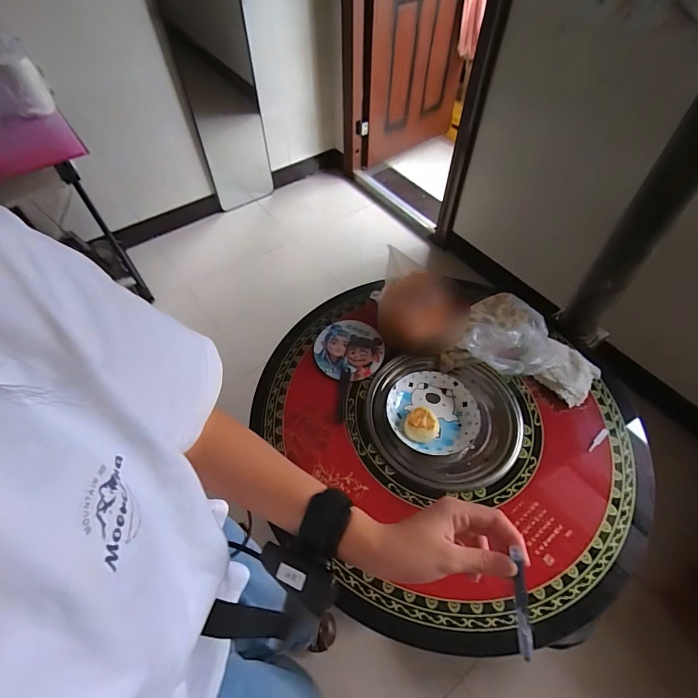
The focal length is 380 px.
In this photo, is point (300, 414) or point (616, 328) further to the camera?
point (616, 328)

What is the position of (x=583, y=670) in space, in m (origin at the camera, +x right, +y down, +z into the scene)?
(0.558, 0.765, 0.909)

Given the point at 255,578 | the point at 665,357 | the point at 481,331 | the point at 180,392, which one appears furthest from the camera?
the point at 665,357

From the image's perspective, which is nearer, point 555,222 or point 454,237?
point 555,222

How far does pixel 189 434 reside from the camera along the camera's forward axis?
0.32m

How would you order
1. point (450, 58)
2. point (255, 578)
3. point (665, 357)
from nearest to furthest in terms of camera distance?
point (255, 578) < point (665, 357) < point (450, 58)

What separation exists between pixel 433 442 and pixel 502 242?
127.6cm

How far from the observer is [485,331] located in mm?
764

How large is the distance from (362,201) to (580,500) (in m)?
1.88

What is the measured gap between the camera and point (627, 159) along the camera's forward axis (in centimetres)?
132.5

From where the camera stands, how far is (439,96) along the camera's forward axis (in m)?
2.06

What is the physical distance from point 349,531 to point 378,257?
1.82 m

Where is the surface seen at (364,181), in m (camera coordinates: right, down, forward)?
(0.091, -0.953, 2.181)

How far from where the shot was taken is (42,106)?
48.86 inches

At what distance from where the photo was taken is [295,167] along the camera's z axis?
7.021 ft

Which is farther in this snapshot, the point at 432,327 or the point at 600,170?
the point at 600,170

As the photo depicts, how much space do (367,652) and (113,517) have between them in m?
1.15

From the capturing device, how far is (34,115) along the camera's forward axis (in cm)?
123.9

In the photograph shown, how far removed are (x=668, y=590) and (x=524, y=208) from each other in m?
1.38

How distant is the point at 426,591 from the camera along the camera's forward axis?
59.5 cm

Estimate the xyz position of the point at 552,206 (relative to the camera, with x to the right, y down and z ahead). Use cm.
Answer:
(81.4, -57.0, 153.0)

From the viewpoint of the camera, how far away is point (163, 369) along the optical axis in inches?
11.29

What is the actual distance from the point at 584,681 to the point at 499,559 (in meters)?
0.95
